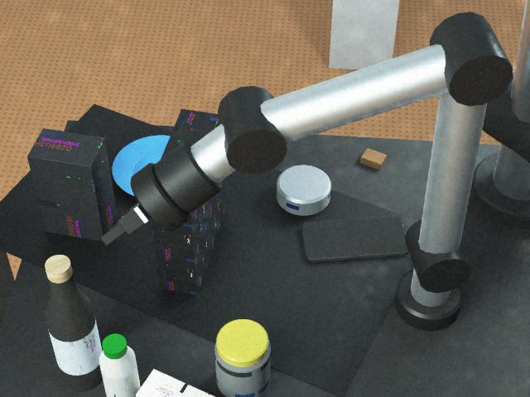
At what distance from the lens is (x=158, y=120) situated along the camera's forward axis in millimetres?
2849

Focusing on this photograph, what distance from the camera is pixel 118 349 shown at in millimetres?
1205

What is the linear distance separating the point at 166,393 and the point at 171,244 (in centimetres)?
20.5

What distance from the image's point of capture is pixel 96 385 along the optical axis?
129.3 centimetres

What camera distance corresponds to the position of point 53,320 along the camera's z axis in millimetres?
1189

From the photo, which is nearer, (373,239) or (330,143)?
(373,239)

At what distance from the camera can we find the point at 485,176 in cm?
152.1

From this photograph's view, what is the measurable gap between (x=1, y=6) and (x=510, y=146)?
227.4 cm

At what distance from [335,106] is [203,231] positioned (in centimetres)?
37.1

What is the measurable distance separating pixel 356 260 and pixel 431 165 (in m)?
0.310

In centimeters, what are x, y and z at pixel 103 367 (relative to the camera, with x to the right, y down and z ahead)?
(-20.3, 21.4, 122.3)

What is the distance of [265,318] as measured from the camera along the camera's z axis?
1373mm

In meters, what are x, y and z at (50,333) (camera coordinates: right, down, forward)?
(-0.268, 0.169, 1.212)

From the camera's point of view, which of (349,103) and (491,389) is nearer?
(349,103)

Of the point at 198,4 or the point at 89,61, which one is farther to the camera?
the point at 198,4

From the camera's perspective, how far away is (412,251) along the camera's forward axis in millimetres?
1298

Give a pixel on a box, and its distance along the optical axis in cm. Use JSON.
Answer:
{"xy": [73, 184], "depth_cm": 138.8}

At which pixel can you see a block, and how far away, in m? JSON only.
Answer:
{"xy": [373, 159], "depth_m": 1.578}

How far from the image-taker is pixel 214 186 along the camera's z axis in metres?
1.126
